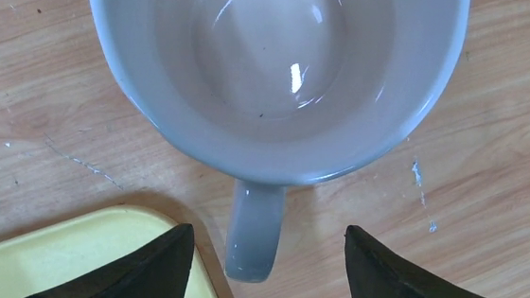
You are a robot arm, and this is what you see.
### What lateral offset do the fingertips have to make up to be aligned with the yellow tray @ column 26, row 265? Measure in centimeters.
12.1 centimeters to the left

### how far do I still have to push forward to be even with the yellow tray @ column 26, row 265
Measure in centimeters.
0.6 centimeters

